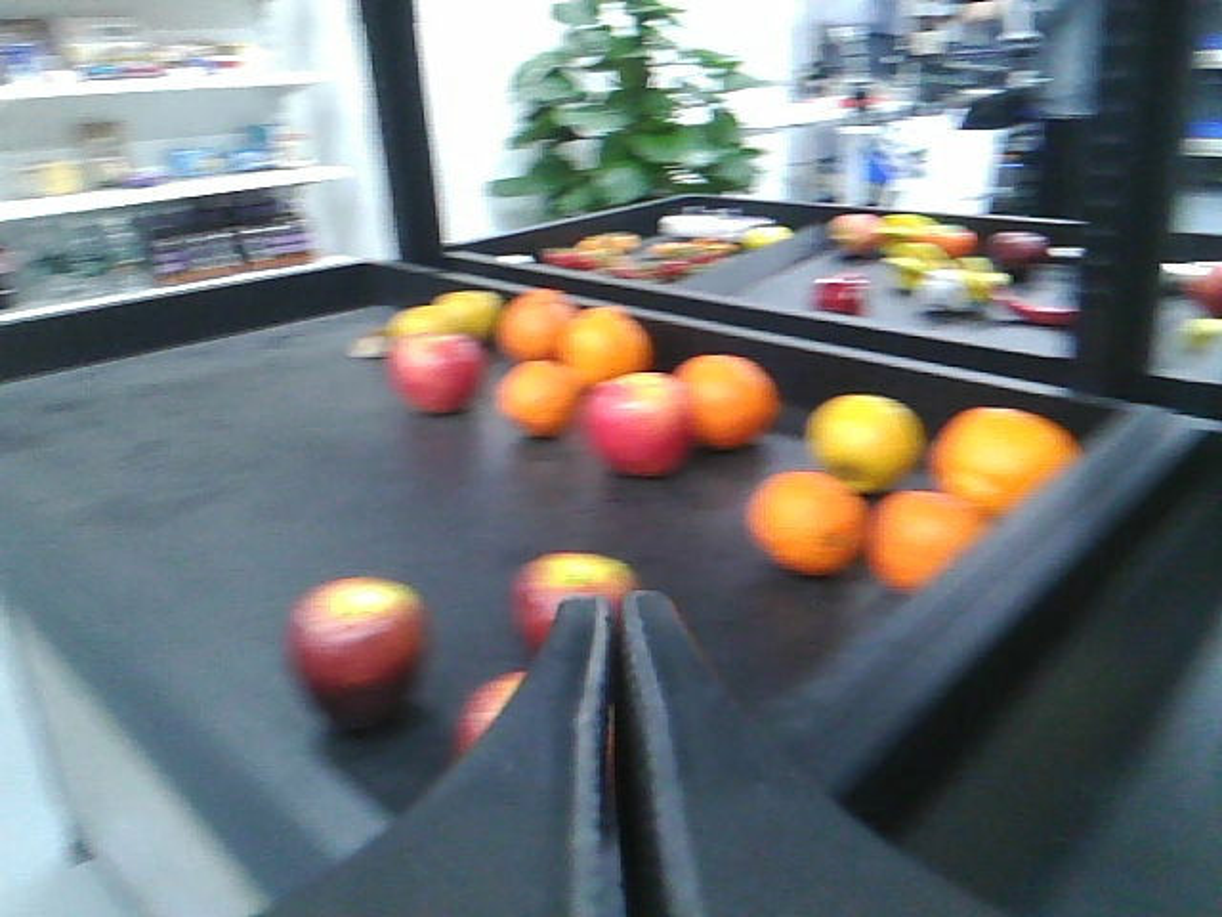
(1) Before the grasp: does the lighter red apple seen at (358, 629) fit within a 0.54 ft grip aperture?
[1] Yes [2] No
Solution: [1]
